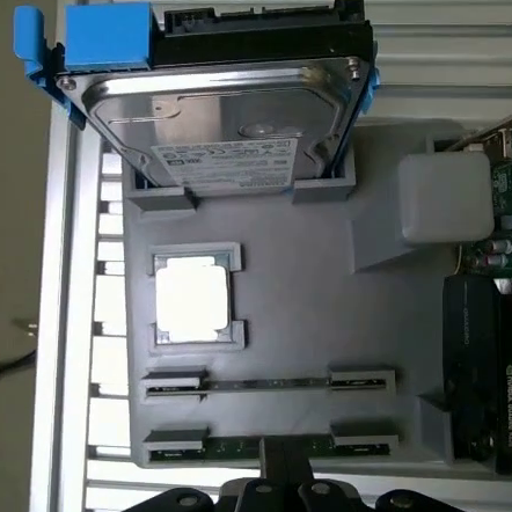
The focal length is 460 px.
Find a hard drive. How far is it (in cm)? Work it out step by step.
Location: (229, 103)
Edge pixels: (65, 102), (371, 94)
Apparent size = √((371 - 65)² + (102 - 94)²) = 306 px
True size ≈ 10.8 cm
Depth = focal length × true size / apparent size = 460 × 10.8 / 306 = 16.2 cm
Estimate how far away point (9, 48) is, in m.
1.216
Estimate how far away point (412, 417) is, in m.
0.272
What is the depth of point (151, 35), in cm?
13.7
